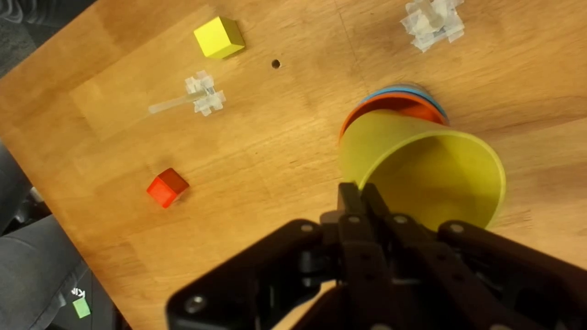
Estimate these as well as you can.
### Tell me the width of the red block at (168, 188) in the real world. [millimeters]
~47 mm

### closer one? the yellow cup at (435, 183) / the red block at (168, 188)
The yellow cup

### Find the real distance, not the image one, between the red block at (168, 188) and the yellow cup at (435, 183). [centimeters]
~34.3 cm

